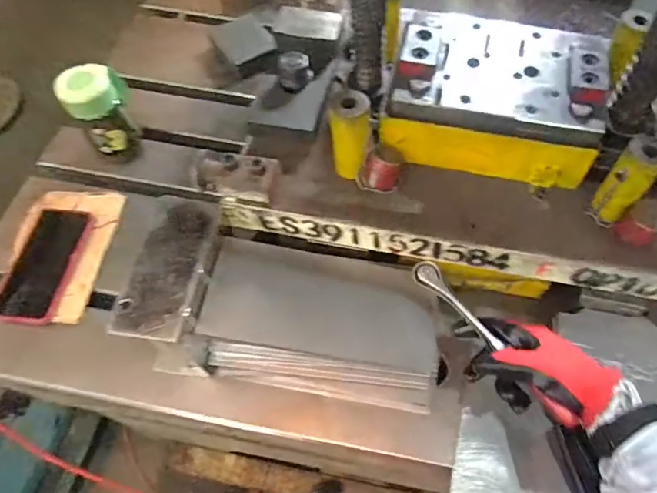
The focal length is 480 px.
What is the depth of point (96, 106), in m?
0.644
